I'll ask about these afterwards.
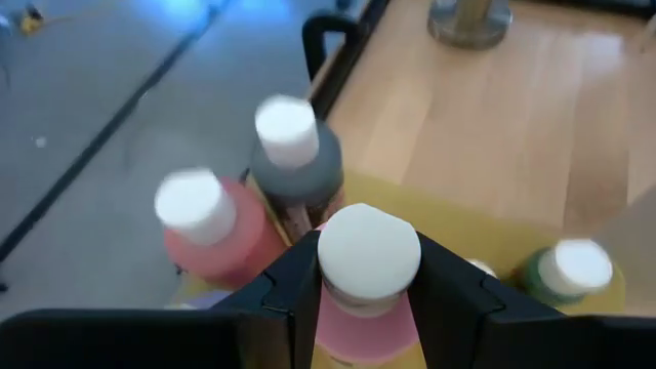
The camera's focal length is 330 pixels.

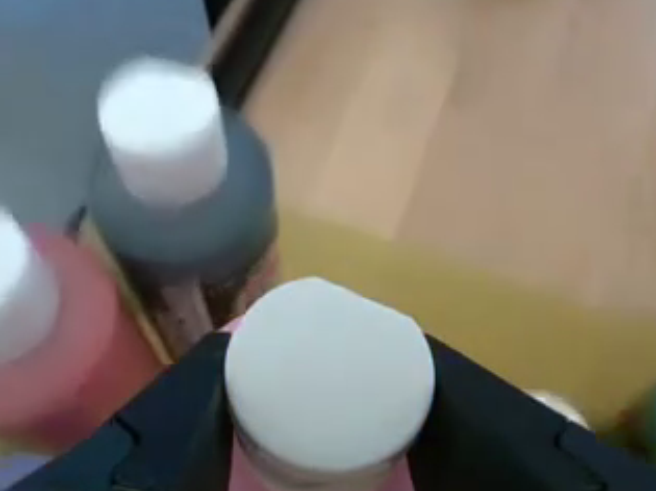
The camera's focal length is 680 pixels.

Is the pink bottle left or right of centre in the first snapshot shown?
left

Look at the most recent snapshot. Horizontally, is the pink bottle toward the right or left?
left

